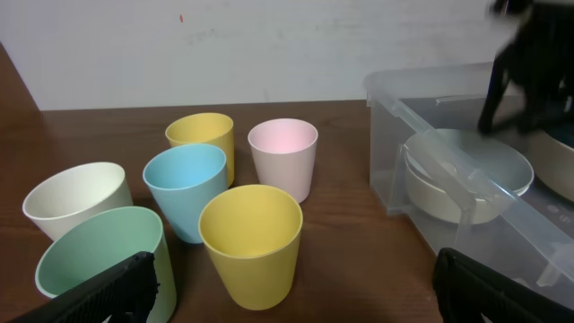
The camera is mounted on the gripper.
Input: In the camera's image, would moving the green cup at (x=122, y=232) straight to the right head it toward the yellow cup at (x=252, y=216)?
Output: yes
Input: From the camera's view, which way should the green cup at (x=122, y=232) be slid if it is meant to get closer to the yellow cup at (x=252, y=216) sideways: left or right?
Output: right
